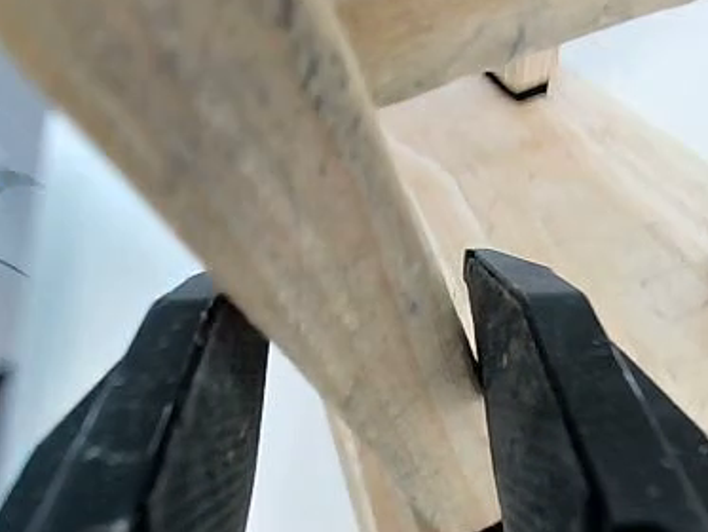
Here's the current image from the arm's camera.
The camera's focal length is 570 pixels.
Q1. Where along the depth axis is the point at x=481, y=390, counting from the camera?
A1. It's 0.09 meters away.

Q2. Looking at this photo, what's the depth of the point at x=465, y=388?
A2. 0.09 meters, roughly.

Q3. Between the point at x=627, y=293 and the point at x=568, y=23, what's closest to the camera?
A3. The point at x=568, y=23 is closer to the camera.

Q4. In this picture, how far from the camera is the point at x=329, y=295?
A4. 0.07 meters, roughly.

Q5. Is the point at x=555, y=337 farther from the camera than the point at x=428, y=462, or is it the other way around?
A5. The point at x=428, y=462 lies farther out.

